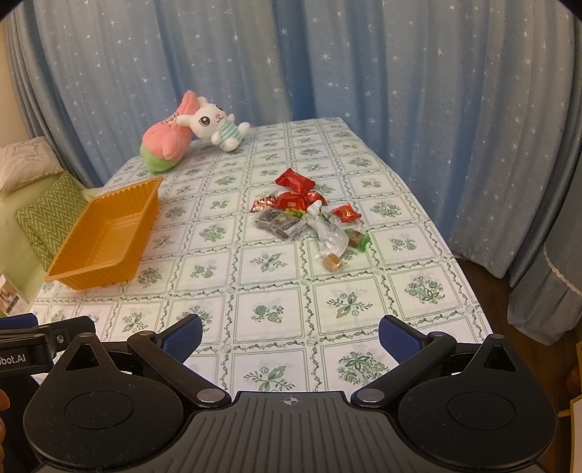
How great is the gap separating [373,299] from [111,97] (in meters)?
1.34

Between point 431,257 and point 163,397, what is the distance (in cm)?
38.4

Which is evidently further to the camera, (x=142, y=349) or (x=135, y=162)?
(x=135, y=162)

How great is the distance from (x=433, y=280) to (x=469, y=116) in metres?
0.81

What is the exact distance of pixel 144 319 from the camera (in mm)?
346

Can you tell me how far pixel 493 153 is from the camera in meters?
0.84

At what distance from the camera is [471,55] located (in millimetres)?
570

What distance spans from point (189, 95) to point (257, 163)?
0.30 m

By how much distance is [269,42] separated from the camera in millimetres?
653

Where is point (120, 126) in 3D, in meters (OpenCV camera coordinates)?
(-0.807, -0.598, 1.014)

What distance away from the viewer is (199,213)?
0.52 meters

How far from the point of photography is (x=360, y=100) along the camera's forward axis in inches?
32.53

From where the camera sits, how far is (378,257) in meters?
0.37

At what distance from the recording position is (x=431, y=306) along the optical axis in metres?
0.30

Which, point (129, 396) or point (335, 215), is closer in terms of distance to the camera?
point (129, 396)

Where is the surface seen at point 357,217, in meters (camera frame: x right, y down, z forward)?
(0.108, -0.054, 0.424)

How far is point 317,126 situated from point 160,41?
745 mm

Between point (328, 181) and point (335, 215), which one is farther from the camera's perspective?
point (328, 181)

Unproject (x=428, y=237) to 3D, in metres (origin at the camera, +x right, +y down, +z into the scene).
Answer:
(0.215, -0.022, 0.385)

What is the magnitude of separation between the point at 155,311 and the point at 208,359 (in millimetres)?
124

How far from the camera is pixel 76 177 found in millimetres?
1211

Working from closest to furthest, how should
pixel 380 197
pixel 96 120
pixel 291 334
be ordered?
pixel 291 334, pixel 380 197, pixel 96 120

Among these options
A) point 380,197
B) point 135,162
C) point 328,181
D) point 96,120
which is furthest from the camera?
point 96,120
